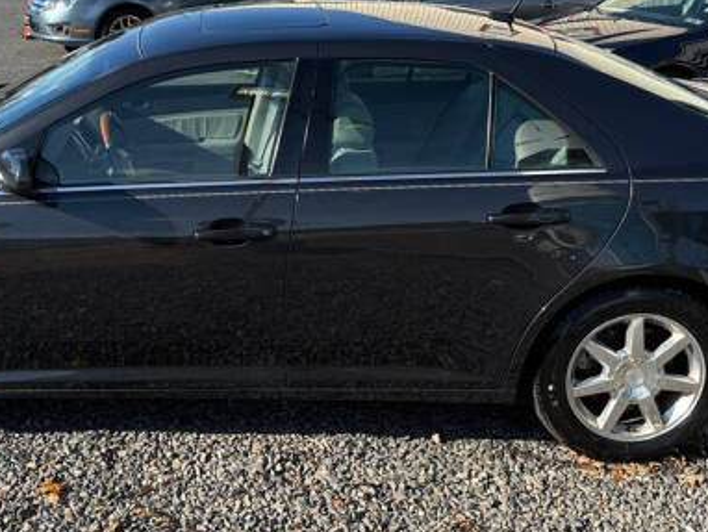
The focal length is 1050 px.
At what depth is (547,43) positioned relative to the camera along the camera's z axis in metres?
4.04

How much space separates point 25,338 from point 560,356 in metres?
1.91

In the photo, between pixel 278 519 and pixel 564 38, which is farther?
pixel 564 38

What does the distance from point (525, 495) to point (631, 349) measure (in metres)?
0.66

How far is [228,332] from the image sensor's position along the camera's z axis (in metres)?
3.72

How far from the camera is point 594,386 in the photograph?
13.0 ft

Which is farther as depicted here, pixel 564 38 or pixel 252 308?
pixel 564 38

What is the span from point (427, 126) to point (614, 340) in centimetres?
104

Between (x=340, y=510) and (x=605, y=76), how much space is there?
1.82 m

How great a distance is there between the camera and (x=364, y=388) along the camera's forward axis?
387 cm

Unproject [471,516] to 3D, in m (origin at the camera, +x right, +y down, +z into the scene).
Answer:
(0.38, 0.83, 3.66)

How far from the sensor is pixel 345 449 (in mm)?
4028

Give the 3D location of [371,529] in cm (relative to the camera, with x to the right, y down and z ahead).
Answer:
(5, 86, 355)

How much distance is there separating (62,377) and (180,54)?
48.6 inches

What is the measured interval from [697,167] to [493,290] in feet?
2.76

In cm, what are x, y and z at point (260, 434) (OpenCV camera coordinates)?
(-37, 65, 409)

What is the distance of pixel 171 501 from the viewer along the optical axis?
360 cm

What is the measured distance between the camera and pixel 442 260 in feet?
12.2

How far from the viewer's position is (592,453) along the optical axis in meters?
4.04

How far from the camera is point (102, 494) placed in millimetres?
3610
